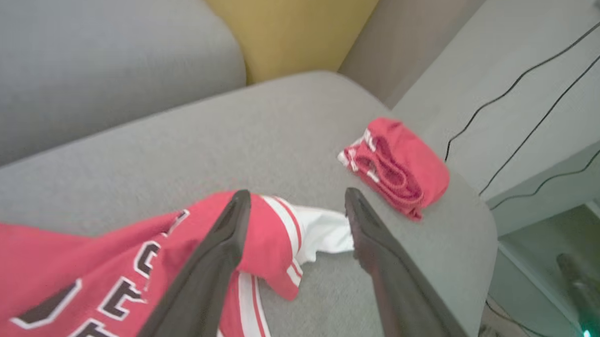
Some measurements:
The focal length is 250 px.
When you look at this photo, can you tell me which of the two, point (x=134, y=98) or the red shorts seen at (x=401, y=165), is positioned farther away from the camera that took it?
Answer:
It would be point (x=134, y=98).
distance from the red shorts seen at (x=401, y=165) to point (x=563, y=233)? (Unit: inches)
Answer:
About 34.6 in apart.
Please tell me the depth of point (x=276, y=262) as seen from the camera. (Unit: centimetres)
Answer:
I'd say 18.9 cm.
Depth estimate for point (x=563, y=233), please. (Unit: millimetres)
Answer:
777 mm or so.
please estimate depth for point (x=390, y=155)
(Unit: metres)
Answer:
Approximately 0.352 m.
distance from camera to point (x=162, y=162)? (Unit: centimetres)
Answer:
Looks like 27.1 cm.
